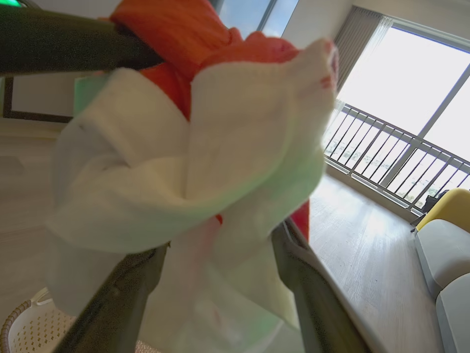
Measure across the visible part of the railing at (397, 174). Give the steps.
Real size ≈ 81.8 cm
Opposite edges: (387, 196), (416, 137)
Size in the image = sqrt((416 - 387)^2 + (196 - 137)^2) = 66 px
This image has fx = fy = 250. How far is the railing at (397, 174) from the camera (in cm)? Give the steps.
Depth = focal length * real size / size in the image = 250 * 81.8 / 66 = 309.8 cm
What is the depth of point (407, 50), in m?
2.957
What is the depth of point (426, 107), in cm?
292.1
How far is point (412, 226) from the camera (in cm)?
280.6
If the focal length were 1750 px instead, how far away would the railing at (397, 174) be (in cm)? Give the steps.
Depth = focal length * real size / size in the image = 1750 * 81.8 / 66 = 2168.9 cm
